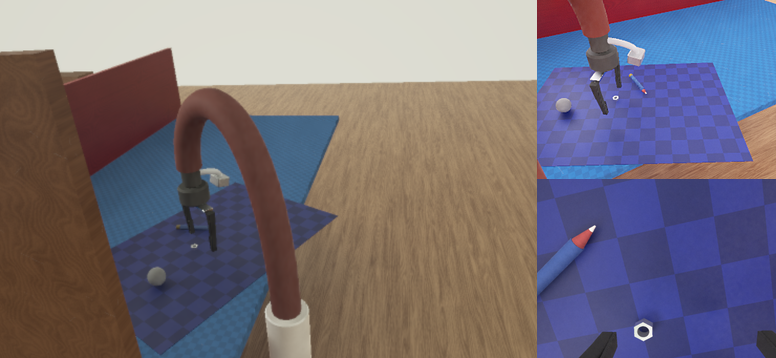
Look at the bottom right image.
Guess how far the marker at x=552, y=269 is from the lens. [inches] That's 6.3 in.
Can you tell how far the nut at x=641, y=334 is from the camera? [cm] Roughly 17.6 cm from the viewpoint.
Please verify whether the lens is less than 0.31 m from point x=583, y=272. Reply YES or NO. YES
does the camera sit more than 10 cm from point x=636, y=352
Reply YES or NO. YES
